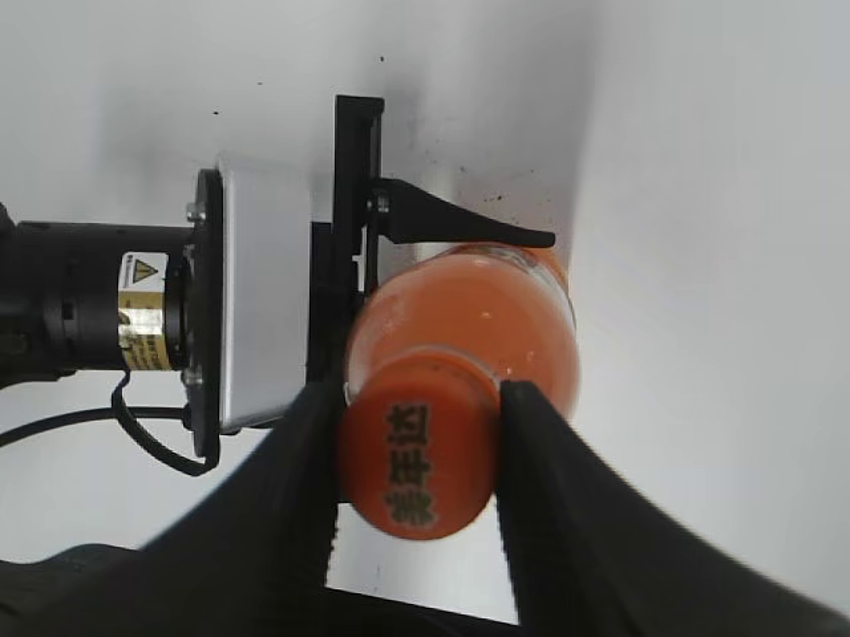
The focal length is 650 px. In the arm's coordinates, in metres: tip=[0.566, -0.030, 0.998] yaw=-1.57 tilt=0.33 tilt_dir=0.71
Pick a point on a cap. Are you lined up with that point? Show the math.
Cap: pixel (415, 458)
Where the gripper would land: (421, 431)
Offset right in the picture ≈ 0.002 m
Offset up in the picture ≈ 0.002 m
Picture right, in the arm's axes = (cos(yaw), sin(yaw)) = (cos(-1.57), sin(-1.57)) = (0.001, -1.000)
Picture up, in the arm's axes = (-sin(yaw), cos(yaw)) = (1.000, 0.001)
Move = offset right · picture right + offset up · picture up = 0.002 · (0.001, -1.000) + 0.002 · (1.000, 0.001) = (0.002, -0.002) m
New position = tip + move = (0.566, -0.030) + (0.002, -0.002) = (0.568, -0.032) m
Distance to move = √(0.002² + (-0.002)²) = 0.003 m
Lined up (within 0.02 m)? 0.003 < 0.02, so yes
